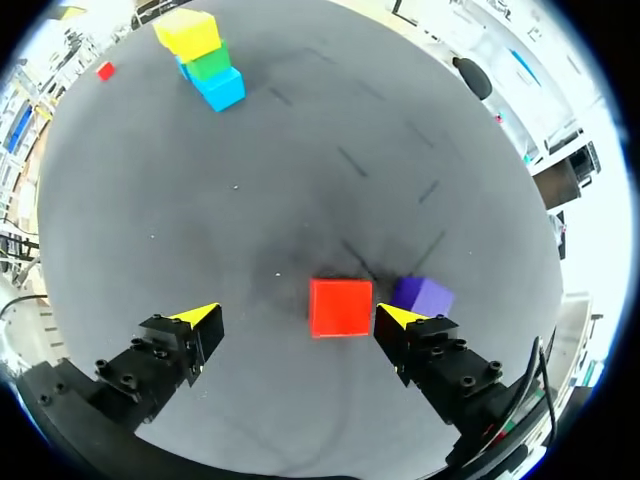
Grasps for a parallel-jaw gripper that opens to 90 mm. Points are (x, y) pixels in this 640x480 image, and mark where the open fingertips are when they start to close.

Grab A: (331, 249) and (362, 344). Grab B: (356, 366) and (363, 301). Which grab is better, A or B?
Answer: A

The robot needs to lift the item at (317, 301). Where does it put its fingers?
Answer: [[290, 303], [373, 301]]

